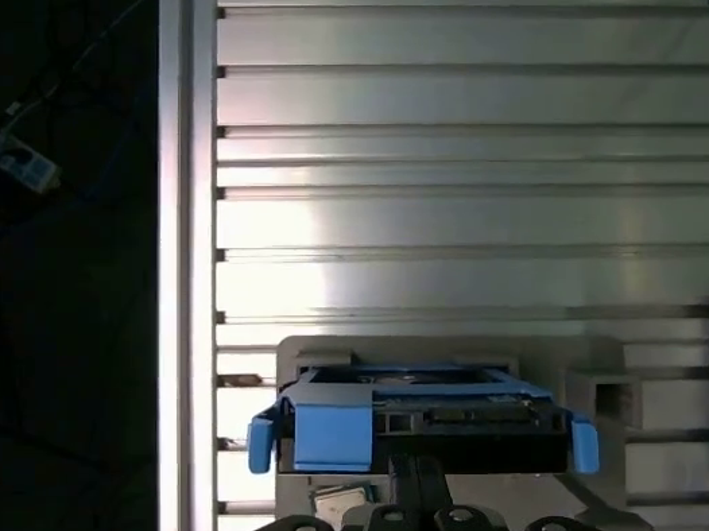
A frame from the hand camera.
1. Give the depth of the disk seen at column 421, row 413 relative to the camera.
about 0.181 metres
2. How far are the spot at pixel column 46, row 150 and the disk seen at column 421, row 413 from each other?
about 1.237 metres
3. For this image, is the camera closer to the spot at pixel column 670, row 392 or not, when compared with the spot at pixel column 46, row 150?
yes
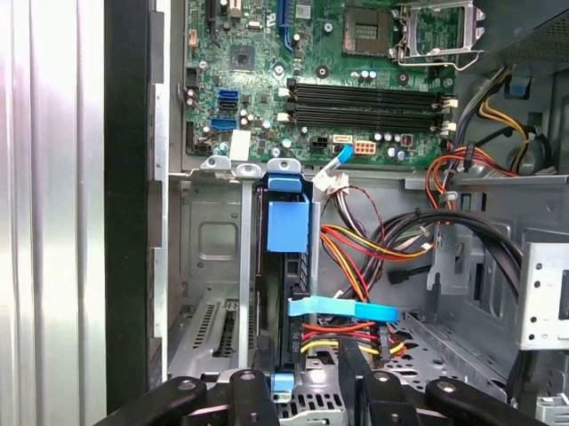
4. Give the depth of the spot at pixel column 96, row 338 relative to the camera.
about 0.336 metres
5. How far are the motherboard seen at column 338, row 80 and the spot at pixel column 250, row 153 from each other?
about 0.103 metres
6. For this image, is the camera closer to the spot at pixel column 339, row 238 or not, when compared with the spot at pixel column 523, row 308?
no
